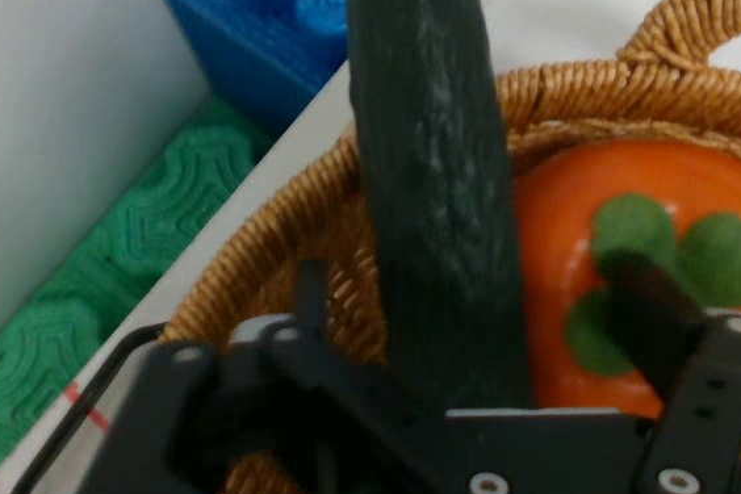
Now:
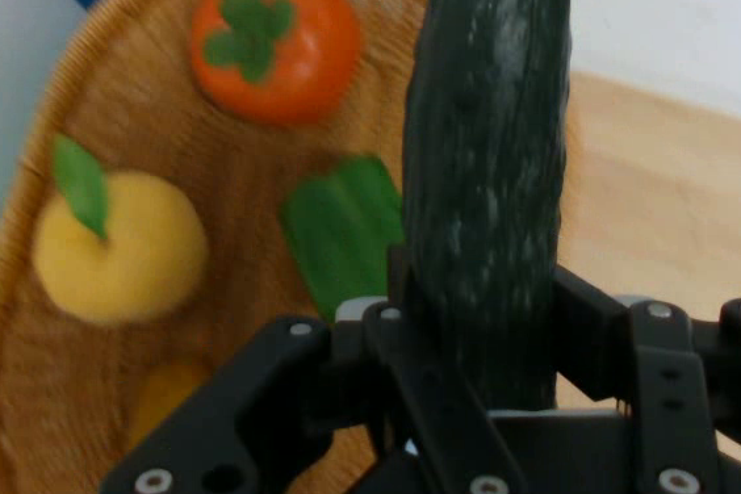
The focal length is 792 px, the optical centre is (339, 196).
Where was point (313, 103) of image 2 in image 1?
hidden
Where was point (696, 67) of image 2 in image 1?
out of view
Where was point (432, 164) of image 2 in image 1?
moved
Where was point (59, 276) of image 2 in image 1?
out of view
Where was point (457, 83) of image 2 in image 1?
moved
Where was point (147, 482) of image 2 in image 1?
on the gripper
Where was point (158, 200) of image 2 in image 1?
out of view
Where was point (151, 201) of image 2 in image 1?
out of view
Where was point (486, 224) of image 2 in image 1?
moved
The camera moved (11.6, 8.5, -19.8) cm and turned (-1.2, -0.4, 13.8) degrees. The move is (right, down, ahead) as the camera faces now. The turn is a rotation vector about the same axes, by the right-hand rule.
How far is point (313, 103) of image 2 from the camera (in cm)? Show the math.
Match in image 1: hidden, so can't triangulate
Depth by eye ~ 40.9 cm
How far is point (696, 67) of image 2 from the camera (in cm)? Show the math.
Match in image 1: out of view, so can't triangulate
Depth by eye ~ 45.4 cm
